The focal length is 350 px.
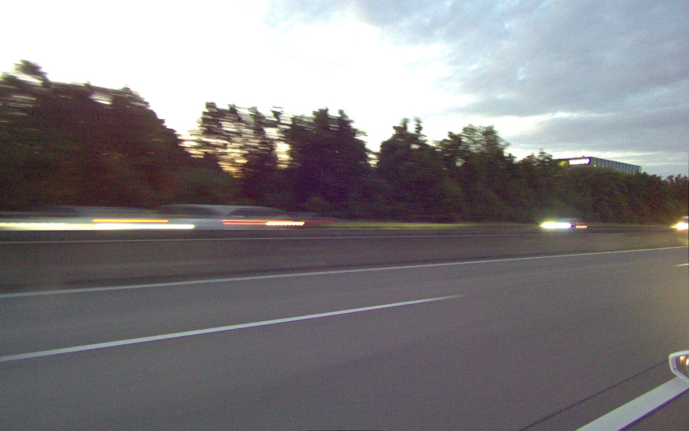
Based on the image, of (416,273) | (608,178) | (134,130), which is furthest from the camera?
(608,178)

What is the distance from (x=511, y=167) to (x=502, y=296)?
61361 millimetres

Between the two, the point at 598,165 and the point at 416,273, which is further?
the point at 598,165

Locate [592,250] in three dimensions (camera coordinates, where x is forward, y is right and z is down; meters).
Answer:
(17.19, 11.95, 1.52)

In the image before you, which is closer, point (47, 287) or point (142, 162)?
point (47, 287)

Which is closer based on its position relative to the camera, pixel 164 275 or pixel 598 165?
pixel 164 275

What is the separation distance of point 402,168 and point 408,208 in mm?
4889

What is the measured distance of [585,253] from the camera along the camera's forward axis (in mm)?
16033

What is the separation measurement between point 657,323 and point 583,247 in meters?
14.0

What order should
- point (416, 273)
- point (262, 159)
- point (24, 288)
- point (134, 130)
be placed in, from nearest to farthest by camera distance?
point (24, 288) < point (416, 273) < point (134, 130) < point (262, 159)

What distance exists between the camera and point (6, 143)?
25.2 metres

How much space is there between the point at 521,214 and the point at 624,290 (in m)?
53.9

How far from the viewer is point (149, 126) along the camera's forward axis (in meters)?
30.8

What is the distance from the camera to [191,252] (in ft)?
27.2

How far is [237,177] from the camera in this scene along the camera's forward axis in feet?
116

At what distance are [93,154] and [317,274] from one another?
95.3ft

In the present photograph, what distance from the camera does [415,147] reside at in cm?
5010

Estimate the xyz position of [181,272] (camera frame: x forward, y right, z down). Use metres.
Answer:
(8.01, -3.77, 1.19)

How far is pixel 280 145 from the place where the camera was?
41.8 metres

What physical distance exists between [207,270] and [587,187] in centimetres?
8596

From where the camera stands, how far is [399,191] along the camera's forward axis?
1793 inches

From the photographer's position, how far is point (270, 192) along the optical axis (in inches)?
1498

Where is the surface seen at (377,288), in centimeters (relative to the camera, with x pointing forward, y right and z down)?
(733, 63, 141)
